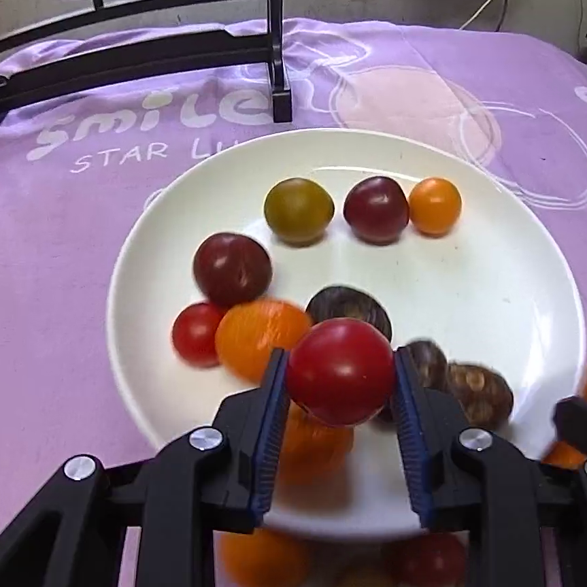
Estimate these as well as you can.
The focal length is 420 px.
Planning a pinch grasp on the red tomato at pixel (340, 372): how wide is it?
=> Around 2.8 cm.
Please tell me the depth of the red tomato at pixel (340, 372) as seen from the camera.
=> Around 10.2 cm.
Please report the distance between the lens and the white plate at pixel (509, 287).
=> Around 24.4 cm.
